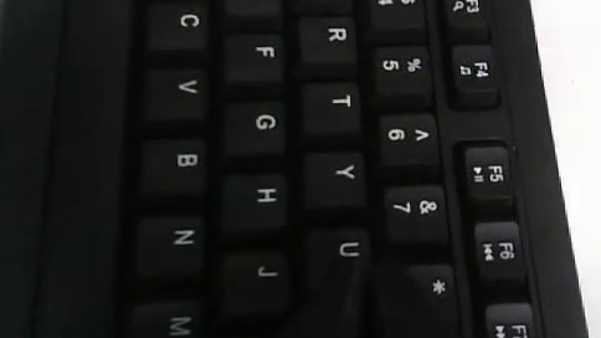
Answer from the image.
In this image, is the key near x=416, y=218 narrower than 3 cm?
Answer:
yes
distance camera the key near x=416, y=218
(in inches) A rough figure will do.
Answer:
That's 6 in.
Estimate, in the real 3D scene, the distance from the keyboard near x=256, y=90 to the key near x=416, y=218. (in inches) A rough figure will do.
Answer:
That's roughly 2 in.
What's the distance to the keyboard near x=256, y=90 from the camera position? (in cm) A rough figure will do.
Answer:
Roughly 15 cm from the viewpoint.
